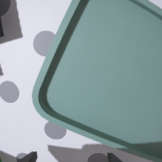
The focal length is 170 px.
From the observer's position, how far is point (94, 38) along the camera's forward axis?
5.10 inches

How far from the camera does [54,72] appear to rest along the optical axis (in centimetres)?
13.7

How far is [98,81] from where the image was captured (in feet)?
0.452

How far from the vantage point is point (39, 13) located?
128 millimetres

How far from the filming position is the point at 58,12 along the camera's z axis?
0.128 metres

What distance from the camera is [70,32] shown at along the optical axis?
12.9 cm

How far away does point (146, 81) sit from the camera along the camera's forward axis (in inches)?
5.38

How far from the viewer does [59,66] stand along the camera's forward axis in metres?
0.136
